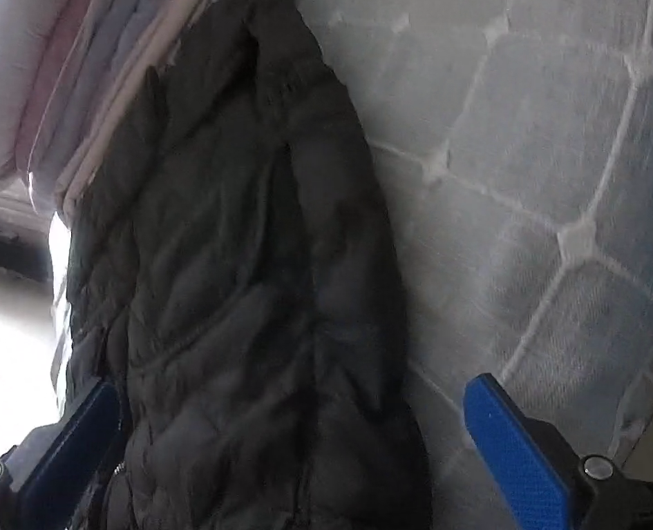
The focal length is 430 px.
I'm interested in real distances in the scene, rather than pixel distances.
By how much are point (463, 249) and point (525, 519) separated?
0.099 m

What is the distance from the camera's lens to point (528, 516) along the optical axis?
71mm

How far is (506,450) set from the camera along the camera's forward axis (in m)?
0.086

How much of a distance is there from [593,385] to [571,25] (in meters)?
0.136

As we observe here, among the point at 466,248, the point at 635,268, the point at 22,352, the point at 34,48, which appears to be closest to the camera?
the point at 635,268

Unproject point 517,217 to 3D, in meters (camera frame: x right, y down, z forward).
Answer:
(0.067, -0.016, 0.136)

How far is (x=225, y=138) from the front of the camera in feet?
1.006

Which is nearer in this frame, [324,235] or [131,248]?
[324,235]

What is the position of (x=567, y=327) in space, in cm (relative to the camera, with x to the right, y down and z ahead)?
(7.4, 1.9, 11.3)

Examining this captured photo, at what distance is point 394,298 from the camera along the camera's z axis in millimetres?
158

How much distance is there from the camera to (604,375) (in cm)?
10.2

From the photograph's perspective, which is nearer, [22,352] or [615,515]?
[615,515]

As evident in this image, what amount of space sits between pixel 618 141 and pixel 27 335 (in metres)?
2.395

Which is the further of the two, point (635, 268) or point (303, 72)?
point (303, 72)

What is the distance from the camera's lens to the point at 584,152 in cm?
12.2

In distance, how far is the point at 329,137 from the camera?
8.03 inches

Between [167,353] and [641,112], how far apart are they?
266mm

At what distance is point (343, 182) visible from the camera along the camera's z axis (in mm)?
184

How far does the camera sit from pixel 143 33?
60.2 cm

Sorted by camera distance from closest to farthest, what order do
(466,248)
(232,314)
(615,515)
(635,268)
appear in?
1. (615,515)
2. (635,268)
3. (466,248)
4. (232,314)

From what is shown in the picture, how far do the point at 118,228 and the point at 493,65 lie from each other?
47.5cm

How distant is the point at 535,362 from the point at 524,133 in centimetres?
8.4

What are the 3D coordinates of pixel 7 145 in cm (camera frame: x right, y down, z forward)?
(-65.3, -25.1, 66.6)
